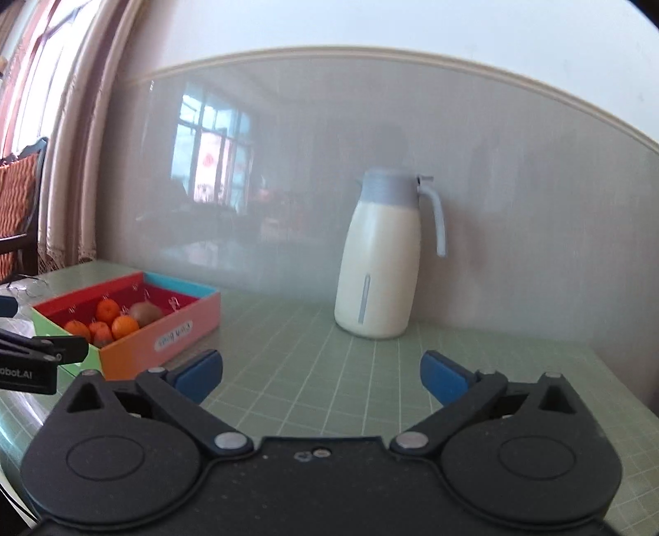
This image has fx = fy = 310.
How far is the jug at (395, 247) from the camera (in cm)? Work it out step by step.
Actual size ≈ 26.0 cm
Endpoints: (369, 337), (416, 175)
Size in pixels = √((416 - 369)² + (337 - 175)²) = 169 px
Depth = focal length · actual size / size in pixels = 310 · 26.0 / 169 = 47.7 cm
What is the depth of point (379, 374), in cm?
36.9
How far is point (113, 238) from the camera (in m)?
0.73
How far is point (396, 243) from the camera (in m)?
0.44
